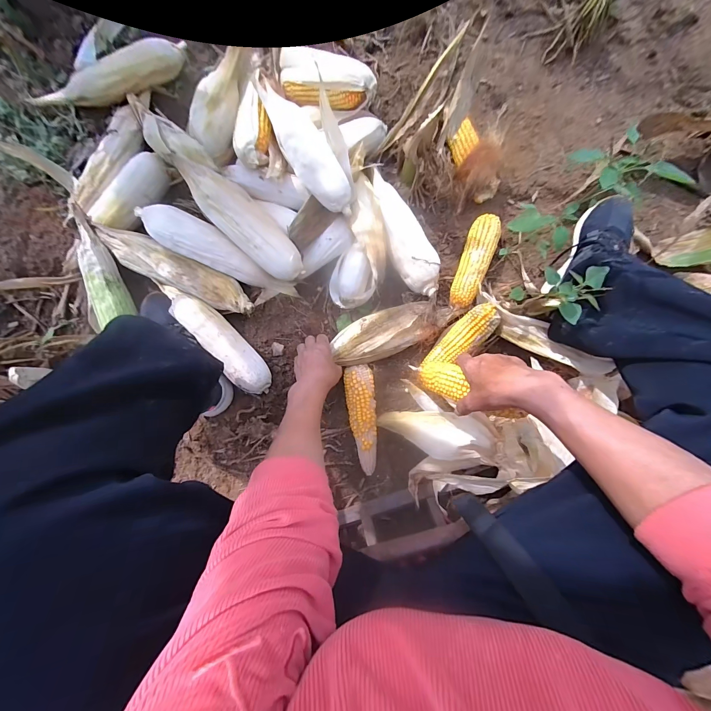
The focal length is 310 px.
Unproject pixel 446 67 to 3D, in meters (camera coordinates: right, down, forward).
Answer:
(0.147, -0.461, 0.490)

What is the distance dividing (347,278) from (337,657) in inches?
20.95

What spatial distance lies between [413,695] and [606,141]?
91.0 cm

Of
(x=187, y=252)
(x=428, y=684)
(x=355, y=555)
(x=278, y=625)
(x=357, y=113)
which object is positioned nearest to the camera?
(x=428, y=684)

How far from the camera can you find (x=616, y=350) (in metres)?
0.412

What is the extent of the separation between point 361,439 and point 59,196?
770mm

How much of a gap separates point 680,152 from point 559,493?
78.6 cm

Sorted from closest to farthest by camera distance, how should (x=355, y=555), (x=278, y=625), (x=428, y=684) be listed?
(x=428, y=684), (x=278, y=625), (x=355, y=555)

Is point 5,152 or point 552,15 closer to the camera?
point 5,152

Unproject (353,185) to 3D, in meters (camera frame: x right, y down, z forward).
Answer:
(-0.004, -0.312, 0.560)

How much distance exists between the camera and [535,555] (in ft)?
1.011

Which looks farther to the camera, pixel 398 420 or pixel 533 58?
pixel 533 58

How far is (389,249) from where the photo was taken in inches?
22.91

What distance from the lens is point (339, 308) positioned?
63.1 cm

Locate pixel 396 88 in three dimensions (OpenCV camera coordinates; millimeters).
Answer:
(87, -562, 644)

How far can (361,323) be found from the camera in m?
0.564

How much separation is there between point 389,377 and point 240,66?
0.671 metres

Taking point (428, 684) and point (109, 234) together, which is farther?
point (109, 234)

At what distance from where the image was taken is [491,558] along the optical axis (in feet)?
1.077

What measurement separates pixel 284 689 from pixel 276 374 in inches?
17.72

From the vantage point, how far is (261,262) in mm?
549

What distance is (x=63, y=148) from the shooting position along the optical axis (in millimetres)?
623

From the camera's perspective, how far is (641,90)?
652 mm
